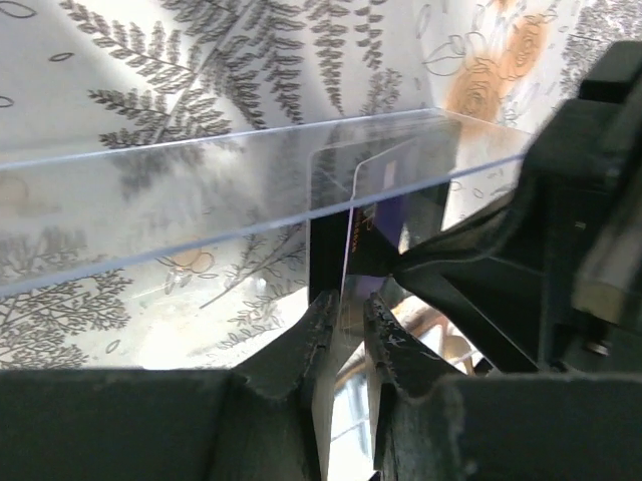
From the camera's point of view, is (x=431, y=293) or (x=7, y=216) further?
(x=431, y=293)

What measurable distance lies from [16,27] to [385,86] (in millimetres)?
119

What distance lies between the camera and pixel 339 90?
163 millimetres

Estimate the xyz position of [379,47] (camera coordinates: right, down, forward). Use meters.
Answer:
(0.023, -0.074, 0.164)

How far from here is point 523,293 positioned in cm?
13.0

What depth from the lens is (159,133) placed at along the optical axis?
13.4cm

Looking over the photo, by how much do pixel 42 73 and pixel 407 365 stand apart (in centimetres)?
11.2

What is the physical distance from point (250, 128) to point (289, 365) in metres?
0.093

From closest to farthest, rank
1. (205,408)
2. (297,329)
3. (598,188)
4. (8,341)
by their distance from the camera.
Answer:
(205,408)
(598,188)
(297,329)
(8,341)

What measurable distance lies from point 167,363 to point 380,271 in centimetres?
9.1

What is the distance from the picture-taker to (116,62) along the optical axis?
0.120 m

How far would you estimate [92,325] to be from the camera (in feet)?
0.486

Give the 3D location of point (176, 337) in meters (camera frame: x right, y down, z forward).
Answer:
(-0.055, 0.037, 0.170)

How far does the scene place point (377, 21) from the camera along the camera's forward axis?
15.8 cm

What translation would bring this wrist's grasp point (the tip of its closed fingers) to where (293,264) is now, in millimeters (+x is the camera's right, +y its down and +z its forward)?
(-22, -10, 39)

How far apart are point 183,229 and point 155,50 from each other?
5.7 centimetres

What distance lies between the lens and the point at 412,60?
0.176 meters

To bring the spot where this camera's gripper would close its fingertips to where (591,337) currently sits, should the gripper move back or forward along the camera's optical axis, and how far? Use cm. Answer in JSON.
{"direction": "back", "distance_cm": 4.8}

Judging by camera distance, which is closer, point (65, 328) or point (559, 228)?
point (559, 228)

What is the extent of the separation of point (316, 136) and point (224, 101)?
3.7 centimetres

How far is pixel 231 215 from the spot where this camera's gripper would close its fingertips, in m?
0.053

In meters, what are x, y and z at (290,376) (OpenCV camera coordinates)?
(-0.005, 0.024, 0.075)

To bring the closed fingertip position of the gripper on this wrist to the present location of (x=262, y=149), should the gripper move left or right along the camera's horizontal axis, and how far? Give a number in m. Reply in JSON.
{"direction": "left", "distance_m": 0.031}

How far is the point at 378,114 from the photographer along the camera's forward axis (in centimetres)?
17.6

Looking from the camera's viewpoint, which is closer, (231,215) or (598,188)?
(598,188)

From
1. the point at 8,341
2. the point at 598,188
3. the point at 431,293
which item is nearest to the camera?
the point at 598,188

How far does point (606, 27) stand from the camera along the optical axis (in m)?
0.250
